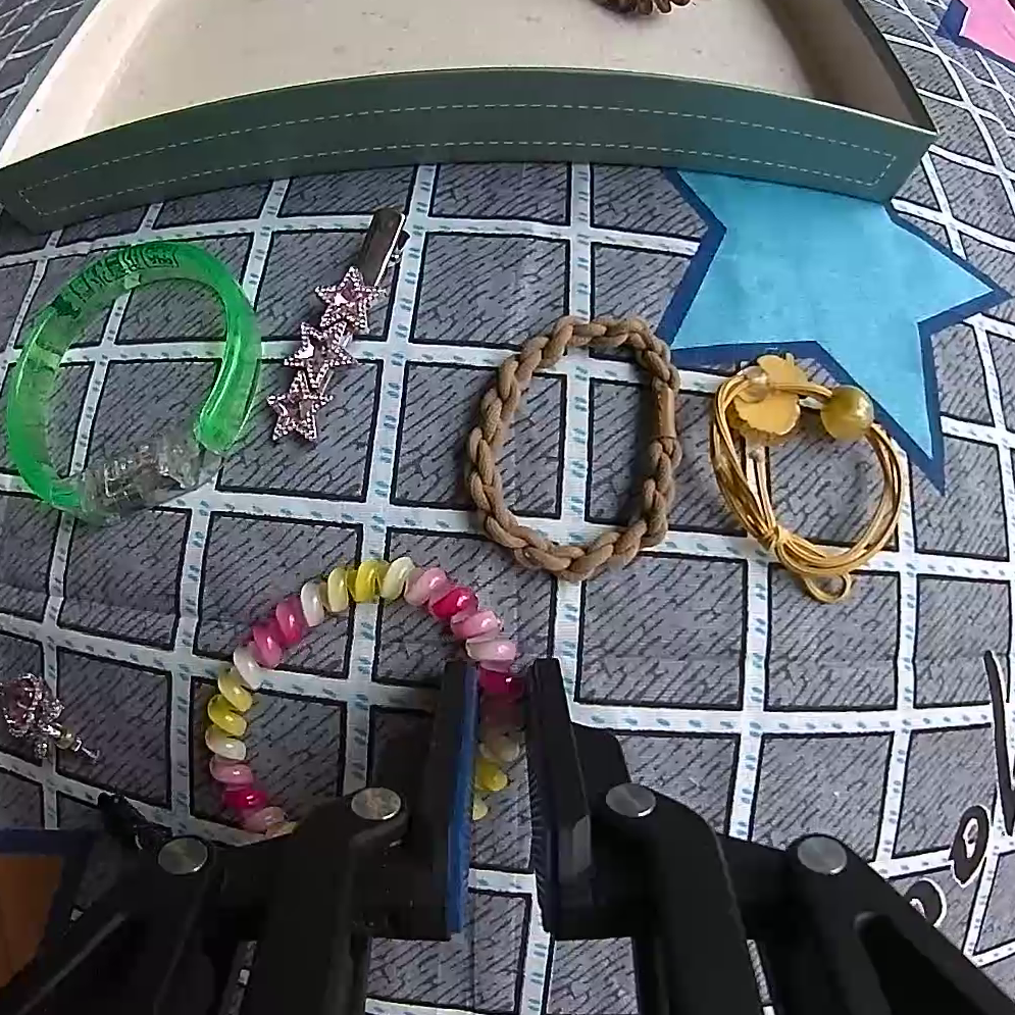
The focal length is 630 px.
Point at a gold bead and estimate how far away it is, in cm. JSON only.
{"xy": [849, 414], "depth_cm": 12.7}
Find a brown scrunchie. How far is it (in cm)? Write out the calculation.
Pixel: (611, 548)
Edge pixels: (467, 447), (681, 450)
Size in the image = √((681 − 467)² + (450 − 447)²) = 214 px
True size ≈ 4.6 cm
Depth = focal length × true size ÷ size in the image = 630 × 4.6 ÷ 214 = 13.5 cm
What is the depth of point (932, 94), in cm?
16.2
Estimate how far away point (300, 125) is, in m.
0.124
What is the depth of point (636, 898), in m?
0.064
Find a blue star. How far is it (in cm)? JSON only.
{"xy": [820, 276], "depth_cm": 14.3}
